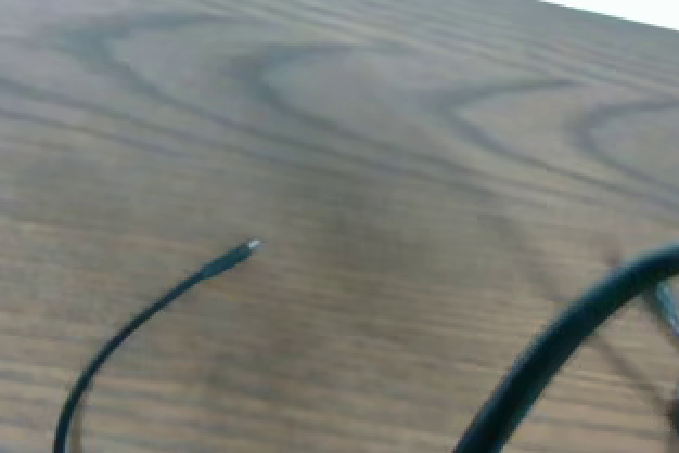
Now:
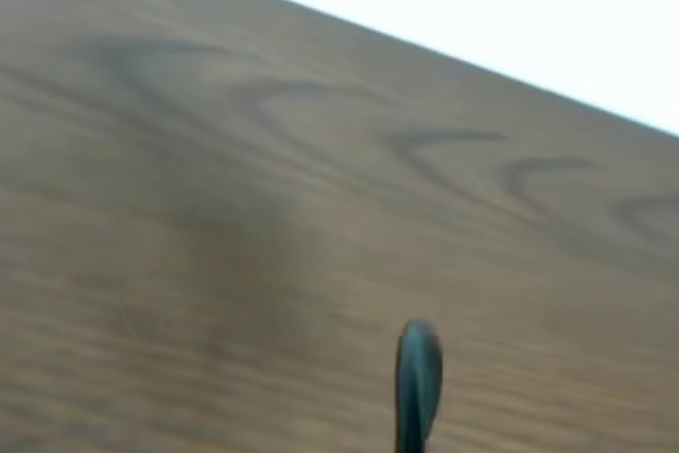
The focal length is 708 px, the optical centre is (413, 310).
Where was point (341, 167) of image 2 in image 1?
[366, 143]
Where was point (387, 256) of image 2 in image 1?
[427, 246]
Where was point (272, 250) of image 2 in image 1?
[284, 253]
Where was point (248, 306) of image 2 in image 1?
[257, 325]
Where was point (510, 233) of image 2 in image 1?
[583, 201]
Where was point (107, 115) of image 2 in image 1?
[83, 112]
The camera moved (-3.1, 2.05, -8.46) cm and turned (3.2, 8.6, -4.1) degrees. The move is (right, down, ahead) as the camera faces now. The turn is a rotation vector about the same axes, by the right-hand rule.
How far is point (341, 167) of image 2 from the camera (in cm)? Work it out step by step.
Match in image 1: (366, 143)
Lens distortion: small
Corrected for the turn = (366, 143) rotated by (-3.2, -8.6, 4.1) degrees = (270, 175)
Disparity in x = 270 - 341 = -71 px
Pixels from centre = 270 - 413 = -143 px
Depth = (focal length * move right - pixels from centre * move ahead) / disparity = (708 * (-3.1) - (-143) * (-8.46)) / (-71) = (-2194.8 - 1209.78) / (-71) = -3404.58 / (-71) = 48.0 cm
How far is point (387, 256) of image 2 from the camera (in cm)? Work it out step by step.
Match in image 1: (427, 246)
Lens distortion: small
Corrected for the turn = (427, 246) rotated by (-3.2, -8.6, 4.1) degrees = (324, 283)
Disparity in x = 324 - 387 = -63 px
Pixels from centre = 324 - 413 = -89 px
Depth = (focal length * move right - pixels from centre * move ahead) / disparity = (708 * (-3.1) - (-89) * (-8.46)) / (-63) = (-2194.8 - 752.94) / (-63) = -2947.74 / (-63) = 46.8 cm
